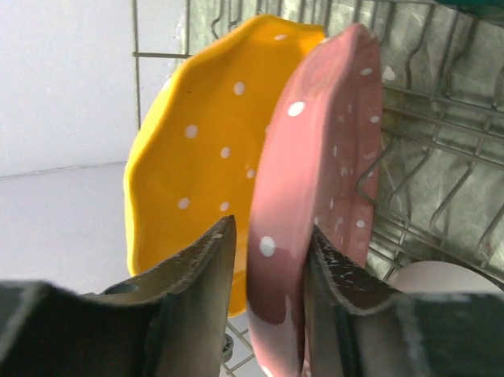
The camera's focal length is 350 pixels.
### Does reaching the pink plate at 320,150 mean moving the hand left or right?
right

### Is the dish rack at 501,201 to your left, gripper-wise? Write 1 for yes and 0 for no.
0

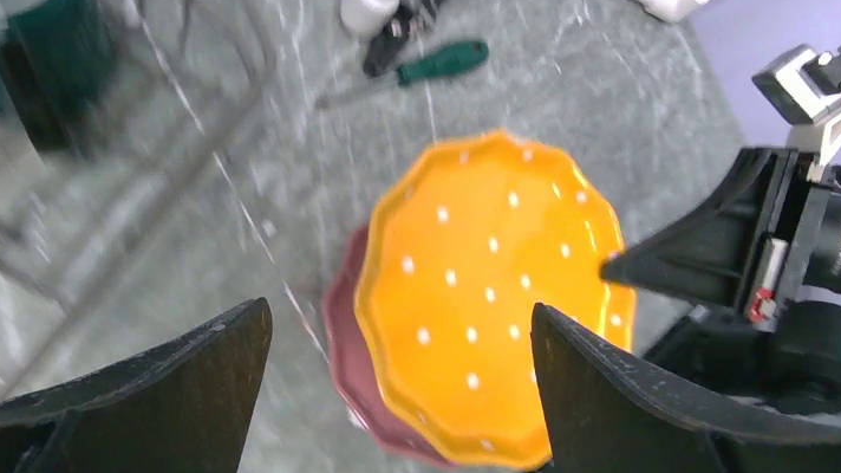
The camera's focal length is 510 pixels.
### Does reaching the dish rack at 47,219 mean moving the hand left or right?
left

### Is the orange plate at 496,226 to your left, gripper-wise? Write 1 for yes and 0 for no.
0

